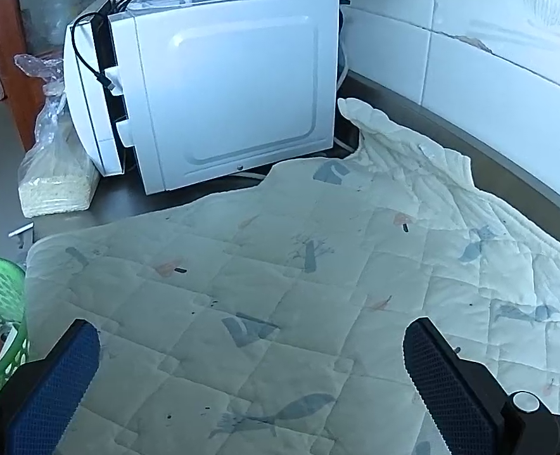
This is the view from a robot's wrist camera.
- Please identify which of pixel [318, 289] and pixel [332, 357] is nearest the camera.
= pixel [332, 357]
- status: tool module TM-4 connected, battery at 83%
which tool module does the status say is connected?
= TM-4
- Pick the farther one: the white microwave at [225, 87] or the quilted mat at [345, 291].
= white microwave
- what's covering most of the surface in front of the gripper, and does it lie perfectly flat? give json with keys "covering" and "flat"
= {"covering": "quilted cloth", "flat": false}
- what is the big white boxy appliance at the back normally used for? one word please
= heating
- How far away from the viewer does pixel [394, 403] sit? I need it in inches. Leave out the unit.
= 11.6
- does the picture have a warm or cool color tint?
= cool, bluish tint
